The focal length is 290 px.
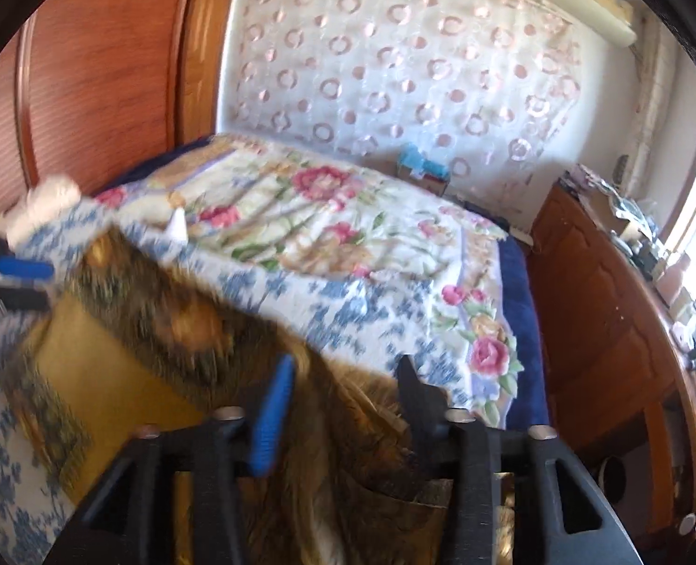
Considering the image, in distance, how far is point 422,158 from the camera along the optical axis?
1.585 meters

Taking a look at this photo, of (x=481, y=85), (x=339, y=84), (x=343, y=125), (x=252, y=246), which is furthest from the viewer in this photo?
(x=343, y=125)

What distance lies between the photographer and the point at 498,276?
834 millimetres

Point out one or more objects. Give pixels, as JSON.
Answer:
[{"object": "blurred garment", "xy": [174, 341]}, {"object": "wooden wardrobe", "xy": [95, 71]}]

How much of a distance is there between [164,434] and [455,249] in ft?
3.027

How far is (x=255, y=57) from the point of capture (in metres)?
1.445

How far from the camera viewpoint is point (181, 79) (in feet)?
2.706

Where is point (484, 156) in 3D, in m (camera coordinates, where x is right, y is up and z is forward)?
(0.840, 0.776, 1.502)

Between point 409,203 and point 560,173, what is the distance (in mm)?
1263

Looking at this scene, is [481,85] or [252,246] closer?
[252,246]

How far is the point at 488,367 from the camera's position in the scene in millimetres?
561

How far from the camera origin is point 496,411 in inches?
18.80

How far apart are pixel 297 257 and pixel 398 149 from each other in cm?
134.5

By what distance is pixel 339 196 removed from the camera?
0.943 m

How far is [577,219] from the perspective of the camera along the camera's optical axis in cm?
114.3

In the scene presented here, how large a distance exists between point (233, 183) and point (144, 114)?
531 millimetres

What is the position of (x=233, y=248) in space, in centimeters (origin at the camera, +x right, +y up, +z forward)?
(-26.9, 8.2, 63.7)

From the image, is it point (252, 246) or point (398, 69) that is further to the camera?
point (398, 69)
